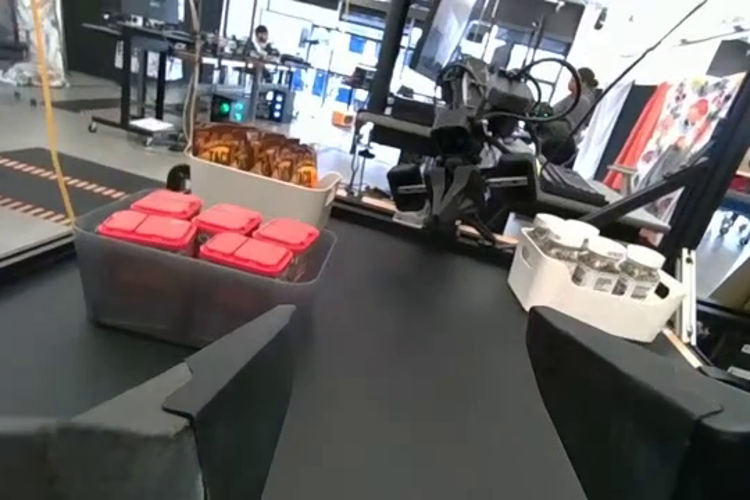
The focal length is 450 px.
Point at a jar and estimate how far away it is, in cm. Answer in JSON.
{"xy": [596, 272], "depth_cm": 55.9}
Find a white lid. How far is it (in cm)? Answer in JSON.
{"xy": [642, 256], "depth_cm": 58.1}
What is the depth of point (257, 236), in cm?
39.5
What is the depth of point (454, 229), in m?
0.766
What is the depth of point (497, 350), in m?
0.472
